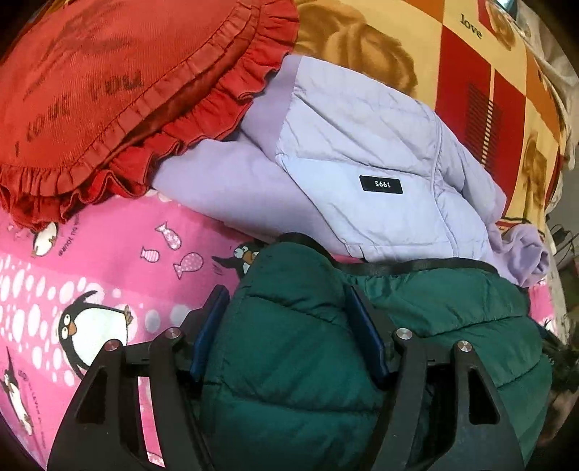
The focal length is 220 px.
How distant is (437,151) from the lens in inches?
7.93

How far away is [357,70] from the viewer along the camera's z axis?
19.9 centimetres

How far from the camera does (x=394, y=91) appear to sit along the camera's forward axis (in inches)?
7.37

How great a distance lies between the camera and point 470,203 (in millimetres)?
242

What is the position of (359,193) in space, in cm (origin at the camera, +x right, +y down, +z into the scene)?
(6.0, -3.6, 17.5)

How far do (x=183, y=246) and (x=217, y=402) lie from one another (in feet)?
0.331

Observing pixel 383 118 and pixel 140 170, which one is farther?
pixel 383 118

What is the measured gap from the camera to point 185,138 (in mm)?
160

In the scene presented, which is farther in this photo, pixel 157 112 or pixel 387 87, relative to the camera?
pixel 387 87

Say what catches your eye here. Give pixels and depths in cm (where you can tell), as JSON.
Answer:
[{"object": "lilac jacket", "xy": [362, 152], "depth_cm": 18.5}, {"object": "red frilled heart cushion", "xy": [109, 80]}, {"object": "pink penguin sheet", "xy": [109, 268], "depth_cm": 10.4}, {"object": "dark green puffer jacket", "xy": [427, 319]}]

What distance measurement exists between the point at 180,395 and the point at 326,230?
141 mm

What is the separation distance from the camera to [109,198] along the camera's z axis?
0.133 meters

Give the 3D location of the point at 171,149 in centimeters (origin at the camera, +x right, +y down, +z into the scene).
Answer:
(-9.3, -7.1, 15.2)

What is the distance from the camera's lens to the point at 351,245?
0.163 m

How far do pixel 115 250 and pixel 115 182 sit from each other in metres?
0.052

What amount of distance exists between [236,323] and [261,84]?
19.6 centimetres

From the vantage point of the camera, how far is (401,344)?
6.9cm
